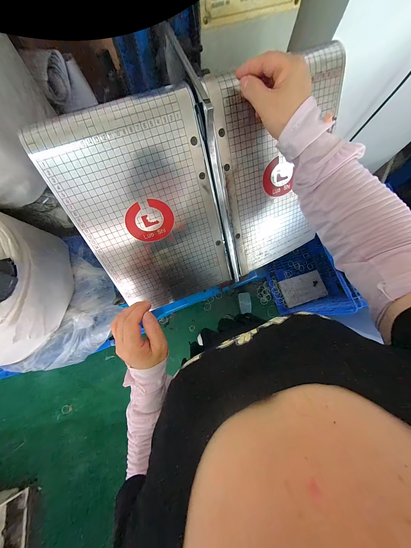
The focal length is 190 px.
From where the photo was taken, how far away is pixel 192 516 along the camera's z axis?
0.445ft

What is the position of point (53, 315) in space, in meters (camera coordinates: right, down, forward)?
(-0.464, 0.127, 0.573)

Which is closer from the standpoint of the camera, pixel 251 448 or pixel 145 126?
pixel 251 448

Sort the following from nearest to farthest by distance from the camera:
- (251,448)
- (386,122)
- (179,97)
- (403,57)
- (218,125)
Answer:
(251,448)
(179,97)
(218,125)
(403,57)
(386,122)

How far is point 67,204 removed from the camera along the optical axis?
28.9cm

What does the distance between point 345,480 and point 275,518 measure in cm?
4.9

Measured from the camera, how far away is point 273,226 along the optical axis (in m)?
0.416

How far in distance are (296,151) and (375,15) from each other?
65.6 cm

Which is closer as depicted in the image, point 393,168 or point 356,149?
point 356,149

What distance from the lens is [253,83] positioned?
0.785 ft

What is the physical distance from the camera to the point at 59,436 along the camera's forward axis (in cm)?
113.7

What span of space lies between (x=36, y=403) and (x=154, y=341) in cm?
143.9

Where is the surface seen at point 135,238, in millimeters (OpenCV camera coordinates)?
(-129, -65, 345)

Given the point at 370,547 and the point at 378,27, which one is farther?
the point at 378,27

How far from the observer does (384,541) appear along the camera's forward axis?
0.095 meters

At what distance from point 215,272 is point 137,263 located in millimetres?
169

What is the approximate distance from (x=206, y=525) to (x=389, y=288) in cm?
27.8

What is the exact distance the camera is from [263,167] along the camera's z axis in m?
0.344

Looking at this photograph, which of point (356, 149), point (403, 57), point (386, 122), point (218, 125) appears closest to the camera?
point (356, 149)

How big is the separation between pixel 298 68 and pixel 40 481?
6.113 ft

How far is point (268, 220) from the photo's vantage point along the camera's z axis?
15.88 inches

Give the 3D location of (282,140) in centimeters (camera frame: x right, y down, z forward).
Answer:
(10.2, -17.5, 24.6)

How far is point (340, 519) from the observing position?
0.341ft
